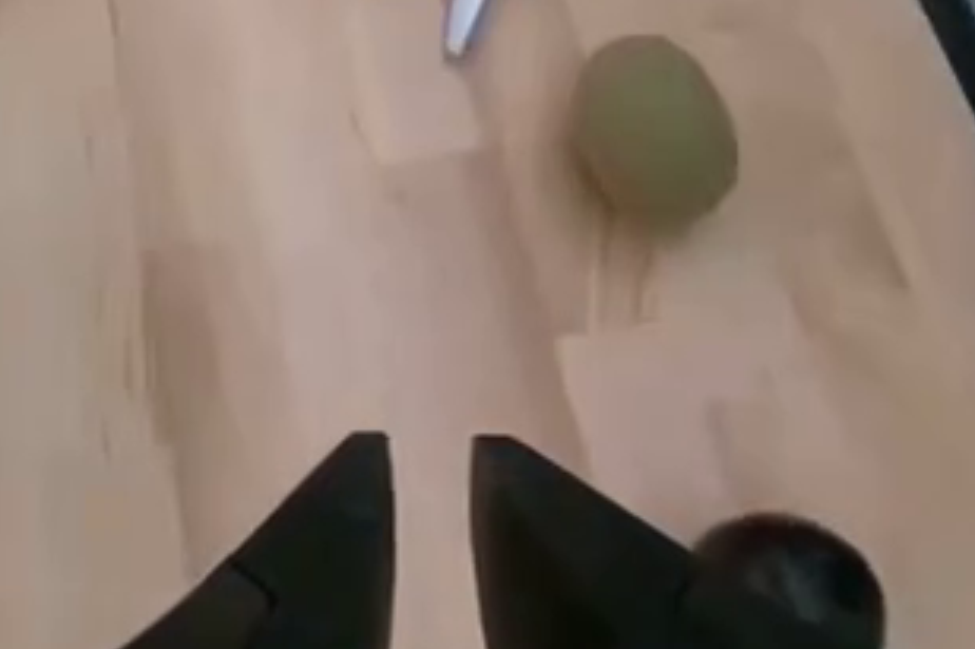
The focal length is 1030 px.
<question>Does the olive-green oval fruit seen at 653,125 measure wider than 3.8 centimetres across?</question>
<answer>Yes.</answer>
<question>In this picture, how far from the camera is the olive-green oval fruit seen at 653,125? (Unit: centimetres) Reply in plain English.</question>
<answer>35.4 centimetres or so.</answer>
